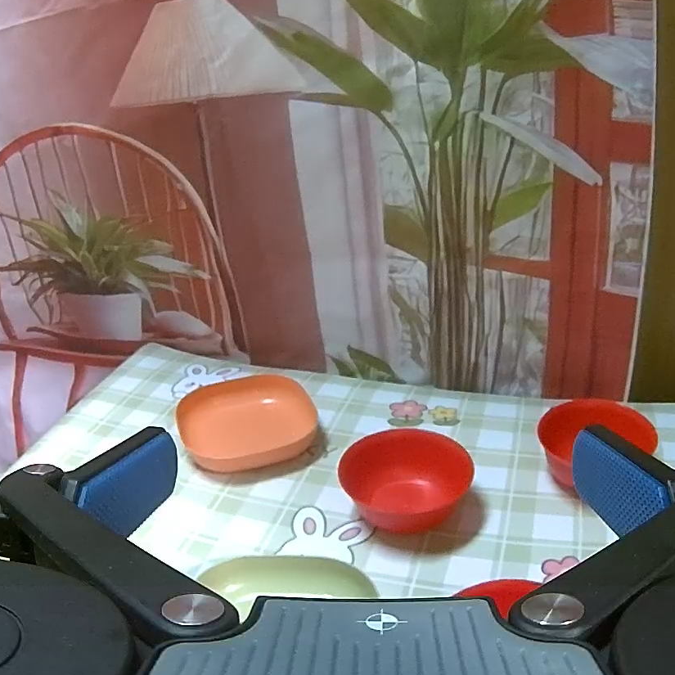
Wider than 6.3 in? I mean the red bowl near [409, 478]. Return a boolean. False
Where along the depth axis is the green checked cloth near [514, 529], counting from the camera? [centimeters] 49.7 cm
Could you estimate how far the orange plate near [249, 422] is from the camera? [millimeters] 656 mm
